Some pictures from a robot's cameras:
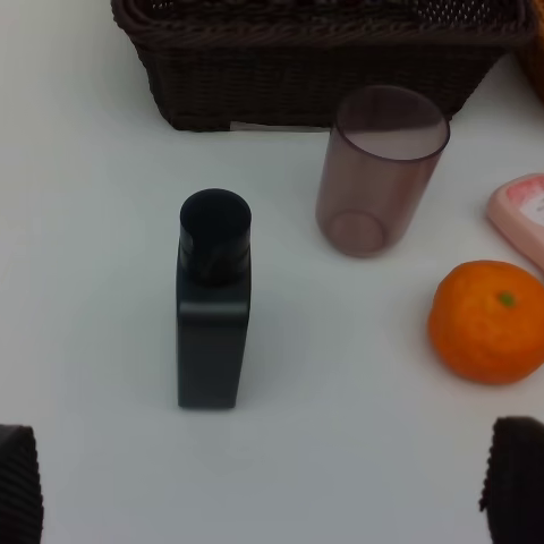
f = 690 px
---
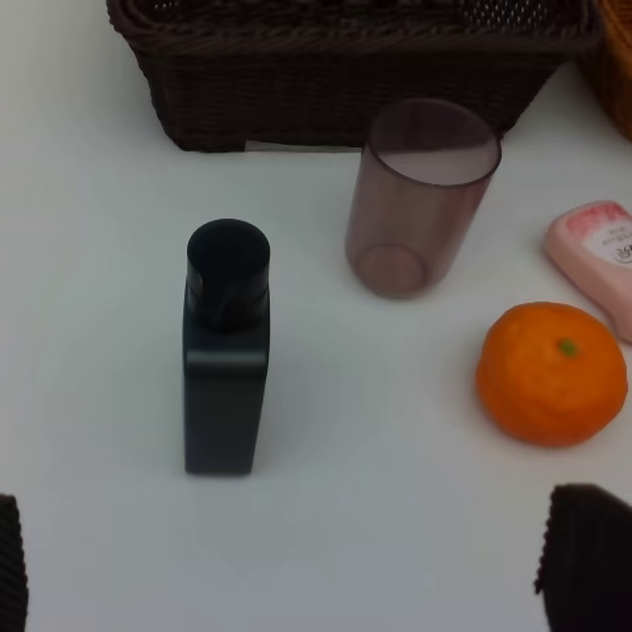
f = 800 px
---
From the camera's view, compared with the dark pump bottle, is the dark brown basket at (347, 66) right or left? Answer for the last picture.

Right

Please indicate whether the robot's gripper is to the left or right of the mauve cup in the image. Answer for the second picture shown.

Left

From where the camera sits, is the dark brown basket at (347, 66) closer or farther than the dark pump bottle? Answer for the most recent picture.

Farther

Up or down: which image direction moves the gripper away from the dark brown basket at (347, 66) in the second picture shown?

Down

